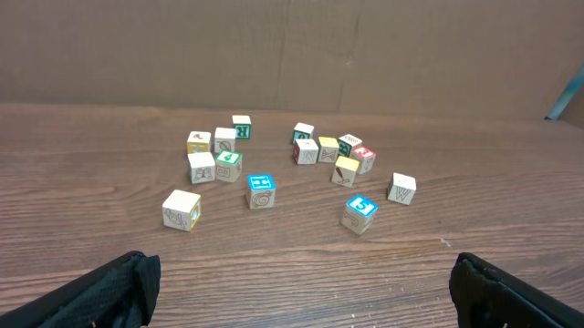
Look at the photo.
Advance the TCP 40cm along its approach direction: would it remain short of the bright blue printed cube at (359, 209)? No
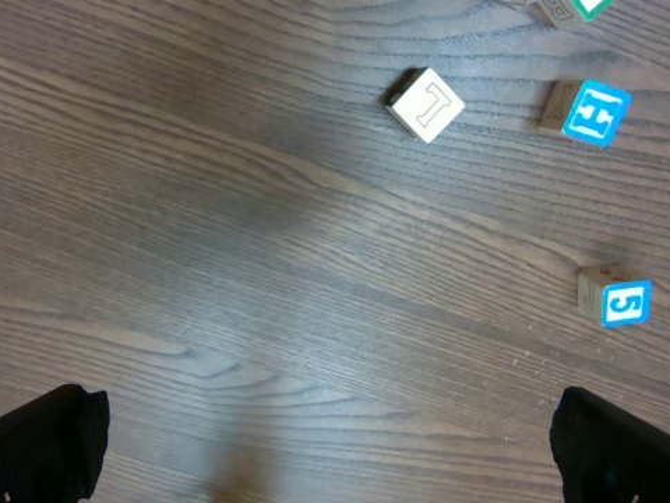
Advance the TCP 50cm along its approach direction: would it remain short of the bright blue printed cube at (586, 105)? No
